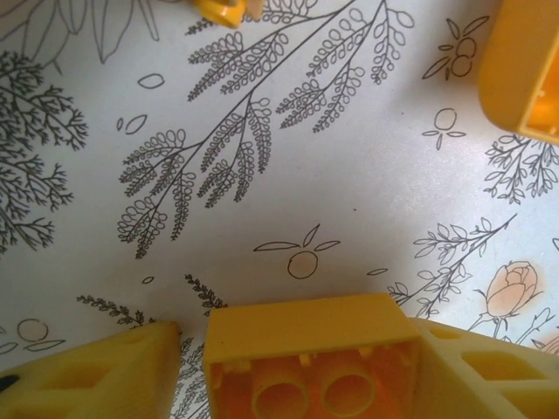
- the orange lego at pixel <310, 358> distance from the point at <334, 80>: 6.5 cm
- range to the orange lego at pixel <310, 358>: 7.9 cm
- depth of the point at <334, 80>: 8.0 cm
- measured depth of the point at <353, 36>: 7.7 cm
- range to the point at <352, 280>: 9.5 cm
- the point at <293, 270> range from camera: 9.2 cm
